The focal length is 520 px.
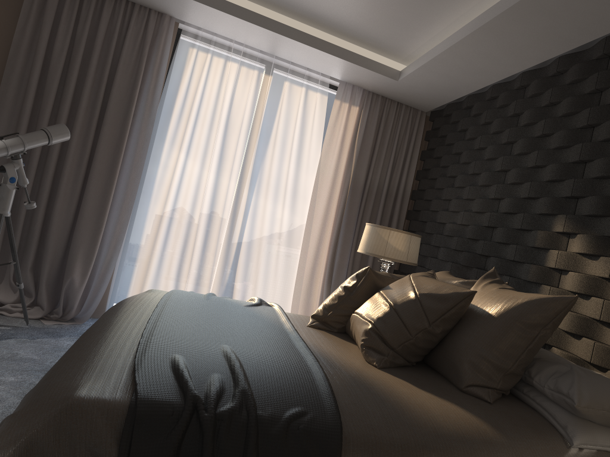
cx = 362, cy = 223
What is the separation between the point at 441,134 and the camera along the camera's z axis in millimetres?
4762

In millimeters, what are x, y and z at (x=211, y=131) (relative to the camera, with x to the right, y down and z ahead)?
(-1271, -774, 4400)

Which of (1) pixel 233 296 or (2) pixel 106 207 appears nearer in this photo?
(2) pixel 106 207

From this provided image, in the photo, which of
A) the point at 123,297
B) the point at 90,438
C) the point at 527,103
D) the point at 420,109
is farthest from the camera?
the point at 420,109

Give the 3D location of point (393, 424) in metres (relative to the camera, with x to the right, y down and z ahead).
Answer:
(0.09, 0.62, 1.60)

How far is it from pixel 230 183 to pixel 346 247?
1.21 metres

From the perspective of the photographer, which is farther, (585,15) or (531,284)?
(531,284)

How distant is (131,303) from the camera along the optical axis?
247 centimetres

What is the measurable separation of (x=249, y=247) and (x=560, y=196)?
2738mm

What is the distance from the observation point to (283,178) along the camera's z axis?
4.70 meters

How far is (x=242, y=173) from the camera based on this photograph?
4564 millimetres

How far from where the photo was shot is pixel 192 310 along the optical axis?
91.5 inches

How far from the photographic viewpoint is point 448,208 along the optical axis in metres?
4.35

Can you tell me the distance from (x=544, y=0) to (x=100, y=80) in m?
3.23

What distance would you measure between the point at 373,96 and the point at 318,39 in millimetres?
1005

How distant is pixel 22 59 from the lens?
3805mm

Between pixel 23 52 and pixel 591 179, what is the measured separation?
3933mm

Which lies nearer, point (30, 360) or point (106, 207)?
point (30, 360)

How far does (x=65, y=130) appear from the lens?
3517 mm

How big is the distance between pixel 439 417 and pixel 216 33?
12.5 ft

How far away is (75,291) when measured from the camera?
152 inches

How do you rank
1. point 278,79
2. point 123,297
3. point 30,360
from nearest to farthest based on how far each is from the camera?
point 30,360 → point 123,297 → point 278,79

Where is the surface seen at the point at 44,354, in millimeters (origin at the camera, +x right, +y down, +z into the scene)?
(-1905, 786, 3140)
